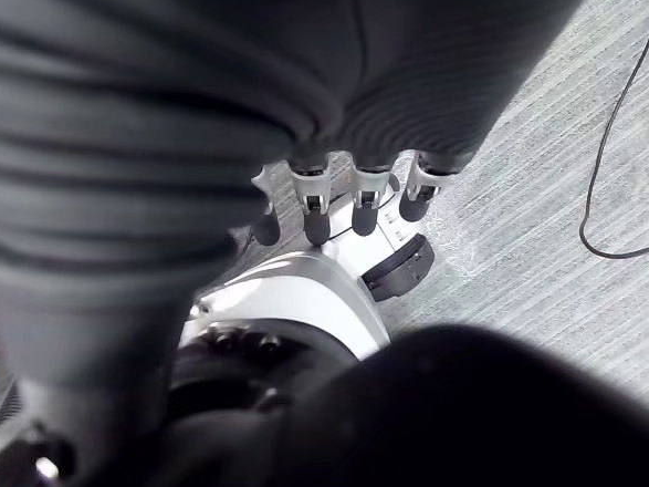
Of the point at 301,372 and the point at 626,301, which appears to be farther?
the point at 626,301

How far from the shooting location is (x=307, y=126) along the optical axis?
0.072 metres

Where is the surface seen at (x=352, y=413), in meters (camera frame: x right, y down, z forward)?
(0.006, 0.037, 0.071)

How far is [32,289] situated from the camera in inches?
2.04

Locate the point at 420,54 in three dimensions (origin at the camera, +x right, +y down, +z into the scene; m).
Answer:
(0.018, -0.036, 0.066)

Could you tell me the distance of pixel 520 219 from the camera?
62.3cm

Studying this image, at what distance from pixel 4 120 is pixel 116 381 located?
0.168 ft

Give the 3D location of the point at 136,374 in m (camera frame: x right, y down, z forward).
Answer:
(-0.040, 0.028, 0.070)

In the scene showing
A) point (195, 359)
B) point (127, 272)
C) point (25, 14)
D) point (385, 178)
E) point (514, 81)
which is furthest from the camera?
point (385, 178)

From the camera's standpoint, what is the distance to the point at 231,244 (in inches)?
2.39

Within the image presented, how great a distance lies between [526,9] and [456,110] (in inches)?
0.93

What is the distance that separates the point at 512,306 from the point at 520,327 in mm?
49

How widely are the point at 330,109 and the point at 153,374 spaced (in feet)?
0.230

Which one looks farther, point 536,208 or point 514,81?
point 536,208

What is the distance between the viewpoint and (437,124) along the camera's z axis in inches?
3.40

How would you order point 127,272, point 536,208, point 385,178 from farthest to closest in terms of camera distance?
point 536,208
point 385,178
point 127,272

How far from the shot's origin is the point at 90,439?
2.60 inches

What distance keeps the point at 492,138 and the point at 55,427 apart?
681mm

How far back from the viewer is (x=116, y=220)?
2.00 inches

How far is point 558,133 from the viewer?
60.2 cm

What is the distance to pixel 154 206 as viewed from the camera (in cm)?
5.1
